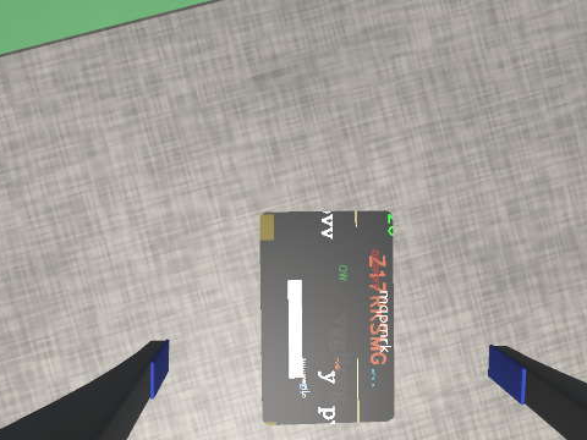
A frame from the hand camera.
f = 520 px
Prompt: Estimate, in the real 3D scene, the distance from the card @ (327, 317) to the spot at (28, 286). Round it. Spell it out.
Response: Twelve centimetres

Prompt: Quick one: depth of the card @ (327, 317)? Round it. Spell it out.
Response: Twenty-one centimetres

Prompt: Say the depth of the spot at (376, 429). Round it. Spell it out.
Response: Twenty-two centimetres

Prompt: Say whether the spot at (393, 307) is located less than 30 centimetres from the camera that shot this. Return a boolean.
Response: True

